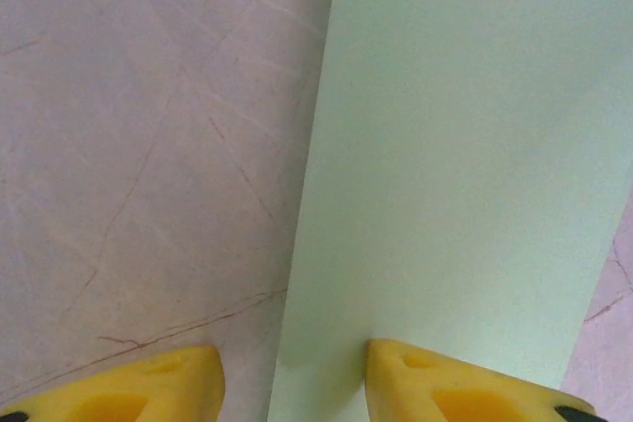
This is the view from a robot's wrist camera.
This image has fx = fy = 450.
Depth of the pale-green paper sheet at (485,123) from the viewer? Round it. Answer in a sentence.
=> In this image, the depth of the pale-green paper sheet at (485,123) is roughly 9 centimetres.
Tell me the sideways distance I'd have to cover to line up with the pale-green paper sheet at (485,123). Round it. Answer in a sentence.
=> The side offset from the fingertips to the pale-green paper sheet at (485,123) works out to 4 centimetres right.
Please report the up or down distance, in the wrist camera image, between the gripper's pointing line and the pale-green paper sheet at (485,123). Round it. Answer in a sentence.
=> In the gripper frame, the vertical correction needed to align with the pale-green paper sheet at (485,123) is 4 centimetres up.
